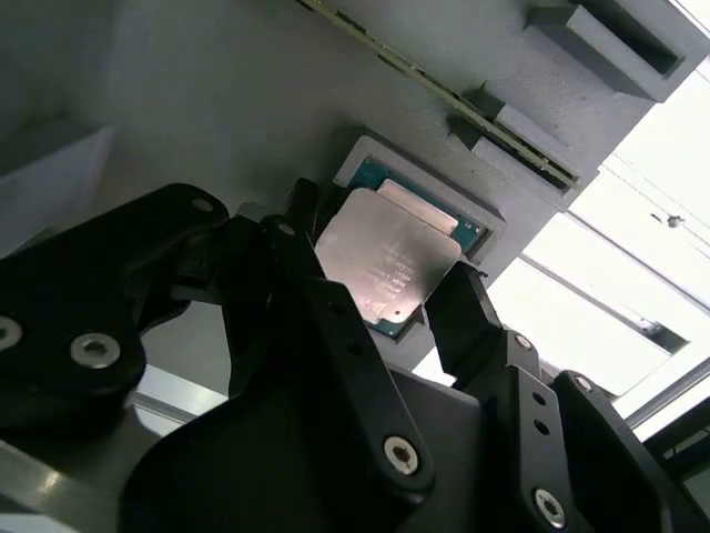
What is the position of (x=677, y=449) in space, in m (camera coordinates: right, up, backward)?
(0.869, -0.495, -1.164)

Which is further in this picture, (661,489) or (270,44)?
(270,44)

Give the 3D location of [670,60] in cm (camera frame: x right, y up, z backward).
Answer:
(8.0, 5.1, -10.9)

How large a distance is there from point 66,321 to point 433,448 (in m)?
0.060

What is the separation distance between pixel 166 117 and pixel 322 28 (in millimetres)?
55

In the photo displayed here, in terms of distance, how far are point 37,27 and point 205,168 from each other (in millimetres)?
59

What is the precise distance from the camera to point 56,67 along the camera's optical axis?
0.425 ft

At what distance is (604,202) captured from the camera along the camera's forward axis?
16.0 cm

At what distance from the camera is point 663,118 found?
0.145m

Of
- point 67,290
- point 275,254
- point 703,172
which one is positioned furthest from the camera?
point 703,172

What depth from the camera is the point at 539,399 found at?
9.3 cm

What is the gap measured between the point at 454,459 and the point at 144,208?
0.079 metres

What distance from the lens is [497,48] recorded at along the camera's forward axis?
12.7 centimetres

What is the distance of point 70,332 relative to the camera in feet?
0.199

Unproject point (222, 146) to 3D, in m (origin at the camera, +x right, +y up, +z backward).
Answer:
(-0.042, 0.038, -0.141)

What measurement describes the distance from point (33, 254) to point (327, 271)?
89 millimetres

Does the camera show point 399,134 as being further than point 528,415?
Yes

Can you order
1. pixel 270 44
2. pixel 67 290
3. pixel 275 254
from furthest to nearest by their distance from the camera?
pixel 270 44 > pixel 275 254 > pixel 67 290

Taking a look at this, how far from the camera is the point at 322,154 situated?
143mm

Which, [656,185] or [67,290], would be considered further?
[656,185]

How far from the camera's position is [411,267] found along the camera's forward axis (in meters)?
0.147

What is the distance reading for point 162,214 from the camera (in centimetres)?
9.4

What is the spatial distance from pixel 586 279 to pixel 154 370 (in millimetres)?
189
